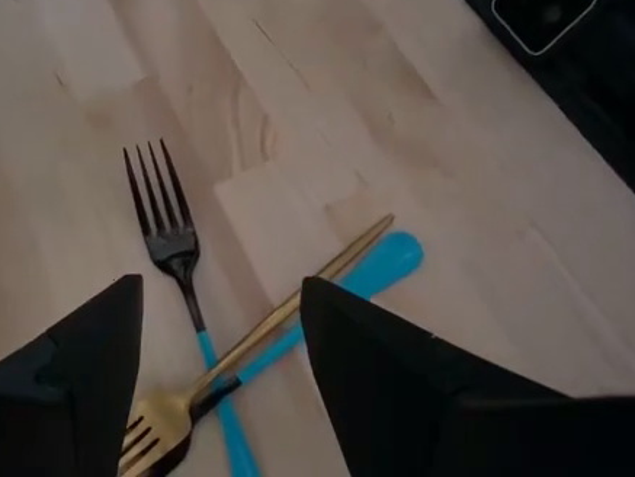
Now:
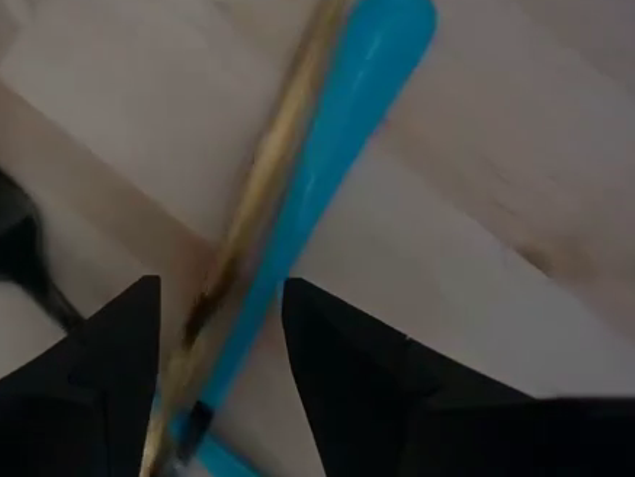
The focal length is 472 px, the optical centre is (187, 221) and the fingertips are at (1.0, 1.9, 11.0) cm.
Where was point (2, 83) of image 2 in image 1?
[215, 194]
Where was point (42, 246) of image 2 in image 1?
[193, 270]
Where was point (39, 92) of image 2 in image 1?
[228, 204]
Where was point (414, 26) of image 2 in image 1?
[411, 257]
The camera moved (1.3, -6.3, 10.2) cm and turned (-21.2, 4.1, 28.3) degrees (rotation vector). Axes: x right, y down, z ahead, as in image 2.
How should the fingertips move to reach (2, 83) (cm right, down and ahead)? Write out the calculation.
Match in image 1: (215, 194)
Lens distortion: small
Corrected for the turn = (215, 194) rotated by (21.2, -4.1, -28.3) degrees = (120, 11)
Shift in x = 120 − 2 = 118 px
Pixels from centre = 120 − 187 = -67 px
Depth = (focal length × move right − pixels from centre × move ahead) ÷ shift = (472 × 1.3 − (-67) × 10.2) ÷ 118 = (613.6 − (-683.4)) ÷ 118 = 1297 ÷ 118 = 11.0 cm
Right of the camera = (x − centre x) × depth ÷ focal length = (2 − 187) × 11.0 ÷ 472 = -4.3 cm
Down from the camera = (y − centre y) × depth ÷ focal length = (83 − 221) × 11.0 ÷ 472 = -3.2 cm
From the fingertips = (right, down, depth) − fingertips = (-4.3, -3.2, 11.0) − (1.0, 1.9, 11.0) = (-5.3, -5.1, 0.0) cm
Between the fingers? no
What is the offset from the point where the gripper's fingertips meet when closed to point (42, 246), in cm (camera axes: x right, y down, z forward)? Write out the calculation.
Match in image 1: (193, 270)
Lens distortion: small
Corrected for the turn = (193, 270) rotated by (21.2, -4.1, -28.3) degrees = (139, 99)
Shift in y = 99 − 246 = -147 px
Pixels from centre = 99 − 221 = -122 px
Depth = (focal length × move down − pixels from centre × move ahead) ÷ shift = (472 × (-6.3) − (-122) × 10.2) ÷ (-147) = (-2973.6 − (-1244.4)) ÷ (-147) = -1729.2 ÷ (-147) = 11.8 cm
Right of the camera = (x − centre x) × depth ÷ focal length = (42 − 187) × 11.8 ÷ 472 = -3.6 cm
Down from the camera = (y − centre y) × depth ÷ focal length = (246 − 221) × 11.8 ÷ 472 = 0.6 cm
From the fingertips = (right, down, depth) − fingertips = (-3.6, 0.6, 11.8) − (1.0, 1.9, 11.0) = (-4.6, -1.3, 0.8) cm
Between the fingers? maybe
